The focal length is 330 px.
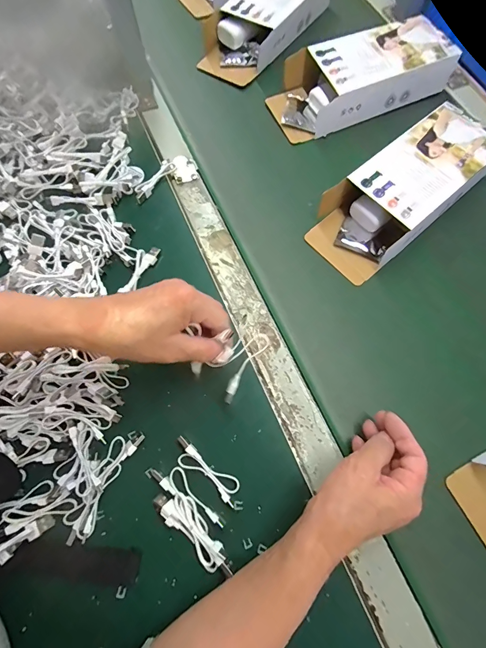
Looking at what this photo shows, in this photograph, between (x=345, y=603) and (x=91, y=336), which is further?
(x=345, y=603)

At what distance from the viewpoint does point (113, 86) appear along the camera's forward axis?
1.519 ft

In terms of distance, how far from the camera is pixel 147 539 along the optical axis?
308 millimetres

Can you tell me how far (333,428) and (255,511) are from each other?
0.109 meters

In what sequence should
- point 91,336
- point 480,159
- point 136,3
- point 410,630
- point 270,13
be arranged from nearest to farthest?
point 91,336 < point 410,630 < point 480,159 < point 270,13 < point 136,3

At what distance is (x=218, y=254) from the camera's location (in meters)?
0.411

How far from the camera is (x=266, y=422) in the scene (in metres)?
0.337

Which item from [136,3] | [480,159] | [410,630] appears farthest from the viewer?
[136,3]

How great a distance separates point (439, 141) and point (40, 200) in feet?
1.649

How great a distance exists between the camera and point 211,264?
40.7 cm

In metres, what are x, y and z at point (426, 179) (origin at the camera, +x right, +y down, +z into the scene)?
(0.214, -0.168, 0.387)

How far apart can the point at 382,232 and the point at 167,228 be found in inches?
10.60

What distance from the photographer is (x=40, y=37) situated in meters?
0.409

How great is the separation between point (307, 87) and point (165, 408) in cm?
49.4

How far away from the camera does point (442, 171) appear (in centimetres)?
39.1

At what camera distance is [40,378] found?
335 mm

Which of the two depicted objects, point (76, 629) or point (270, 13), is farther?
point (270, 13)

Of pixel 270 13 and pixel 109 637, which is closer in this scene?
pixel 109 637

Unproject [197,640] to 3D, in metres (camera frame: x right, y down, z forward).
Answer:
(-0.033, 0.231, 0.242)

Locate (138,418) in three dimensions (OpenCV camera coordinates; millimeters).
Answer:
(-107, 97, 342)

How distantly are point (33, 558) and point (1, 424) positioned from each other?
12.5 centimetres

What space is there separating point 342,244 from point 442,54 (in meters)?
0.308

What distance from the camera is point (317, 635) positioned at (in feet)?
0.919
